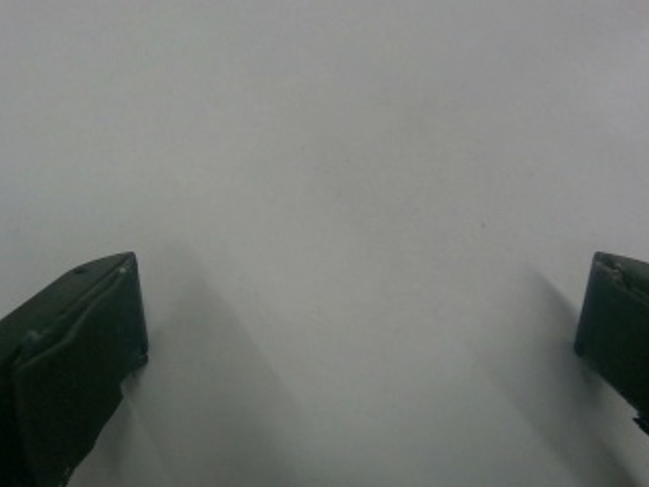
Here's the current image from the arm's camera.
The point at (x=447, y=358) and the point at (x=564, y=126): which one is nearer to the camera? point at (x=447, y=358)
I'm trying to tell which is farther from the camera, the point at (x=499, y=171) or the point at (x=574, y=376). point at (x=499, y=171)
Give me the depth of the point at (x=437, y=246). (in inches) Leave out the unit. 4.5
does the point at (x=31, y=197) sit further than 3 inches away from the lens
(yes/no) Yes
